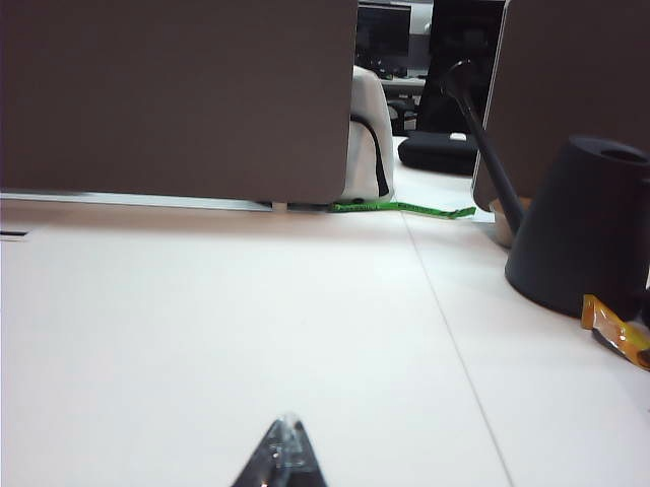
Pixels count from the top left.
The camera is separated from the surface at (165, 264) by 562 mm.
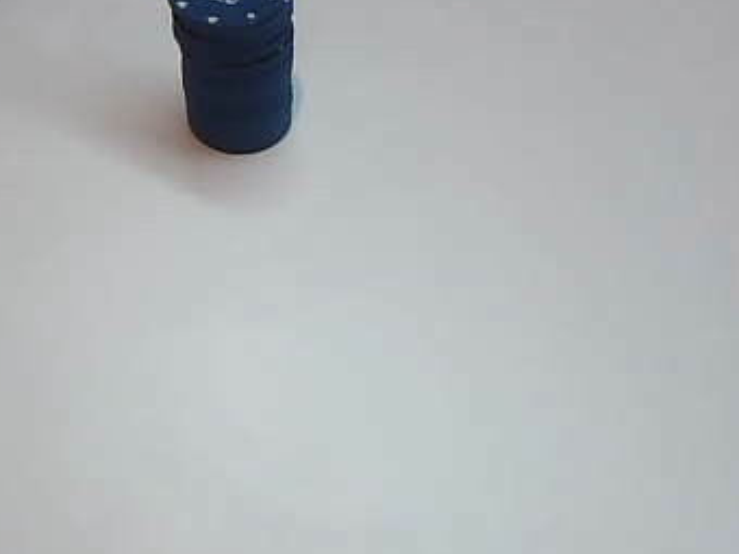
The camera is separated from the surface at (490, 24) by 418 mm.
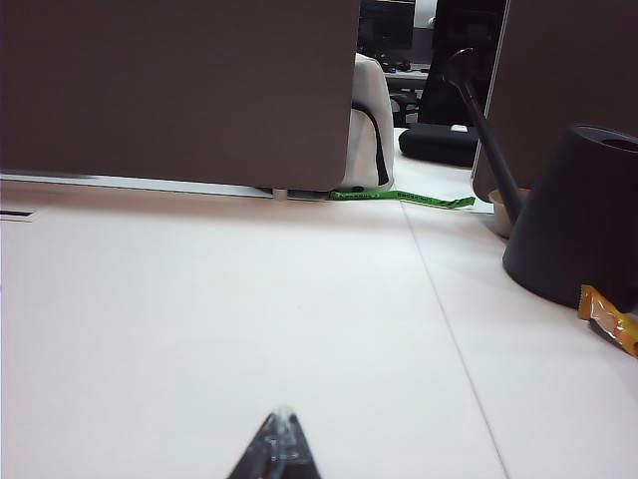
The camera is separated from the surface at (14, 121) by 683 mm.
